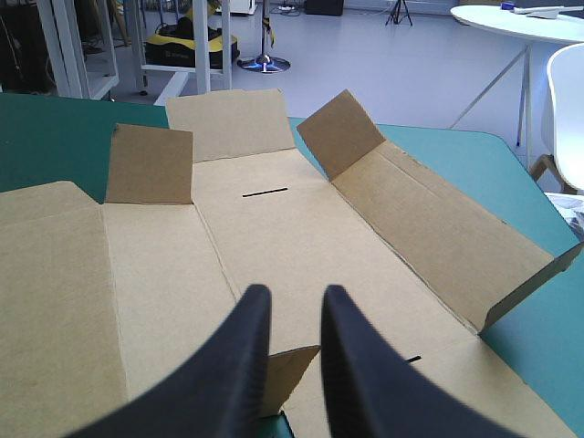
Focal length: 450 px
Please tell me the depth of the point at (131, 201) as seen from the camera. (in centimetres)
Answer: Somewhere near 48.8 centimetres.
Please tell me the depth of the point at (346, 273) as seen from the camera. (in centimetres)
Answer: Somewhere near 44.4 centimetres.
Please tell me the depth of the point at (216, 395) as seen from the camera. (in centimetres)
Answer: Somewhere near 7.0 centimetres.
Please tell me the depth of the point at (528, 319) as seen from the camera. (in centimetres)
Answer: Somewhere near 40.7 centimetres.
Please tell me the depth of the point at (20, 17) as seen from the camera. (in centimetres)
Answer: Somewhere near 132.7 centimetres.
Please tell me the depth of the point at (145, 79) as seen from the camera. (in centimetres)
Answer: Somewhere near 167.7 centimetres.
